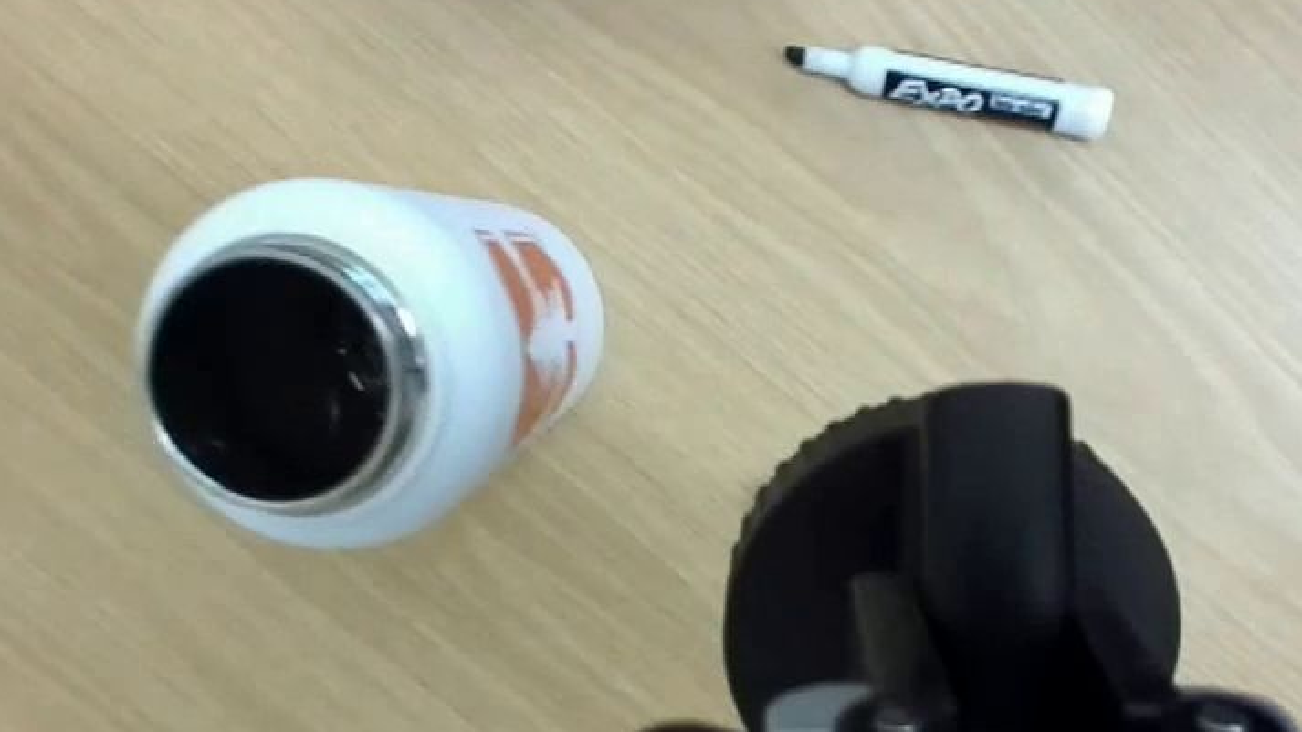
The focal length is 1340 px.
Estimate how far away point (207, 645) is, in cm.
54.6
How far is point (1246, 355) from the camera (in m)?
0.512
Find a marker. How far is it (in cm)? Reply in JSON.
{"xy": [970, 94], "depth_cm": 48.0}
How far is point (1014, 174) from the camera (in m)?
0.500
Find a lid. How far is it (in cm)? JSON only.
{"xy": [815, 570], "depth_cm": 19.4}
